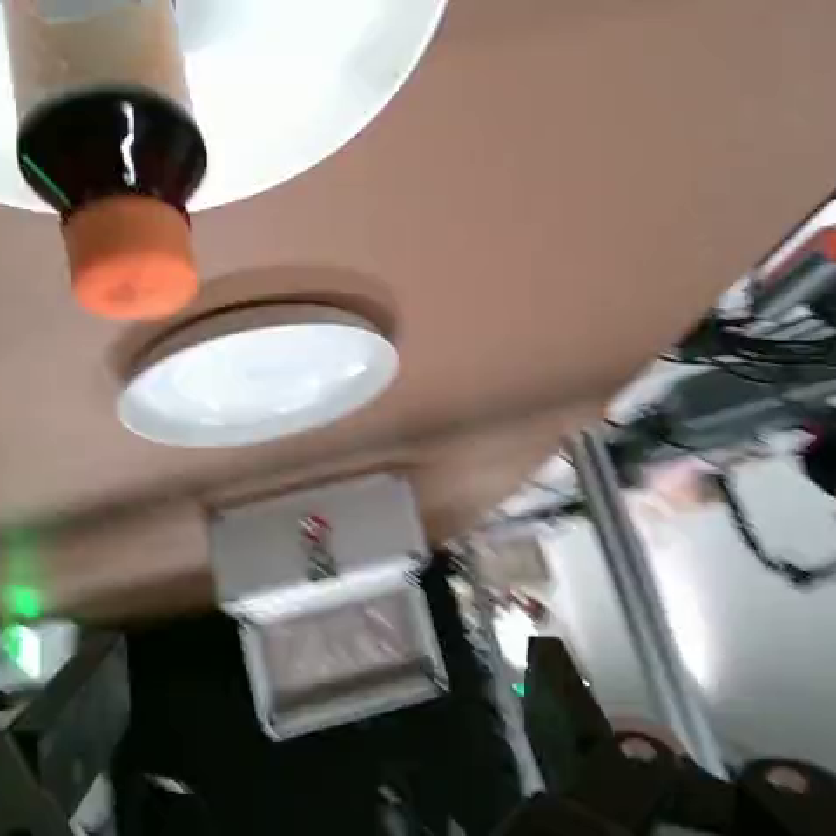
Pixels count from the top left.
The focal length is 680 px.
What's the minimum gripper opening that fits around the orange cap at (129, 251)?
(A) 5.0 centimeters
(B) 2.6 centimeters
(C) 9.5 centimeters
(B) 2.6 centimeters
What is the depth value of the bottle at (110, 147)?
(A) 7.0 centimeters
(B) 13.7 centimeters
(B) 13.7 centimeters
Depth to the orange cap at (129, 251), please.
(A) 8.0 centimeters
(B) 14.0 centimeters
(B) 14.0 centimeters
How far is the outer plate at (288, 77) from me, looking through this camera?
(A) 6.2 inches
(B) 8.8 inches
(B) 8.8 inches
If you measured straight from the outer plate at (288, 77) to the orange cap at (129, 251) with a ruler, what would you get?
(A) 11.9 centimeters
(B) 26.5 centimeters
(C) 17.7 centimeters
(A) 11.9 centimeters
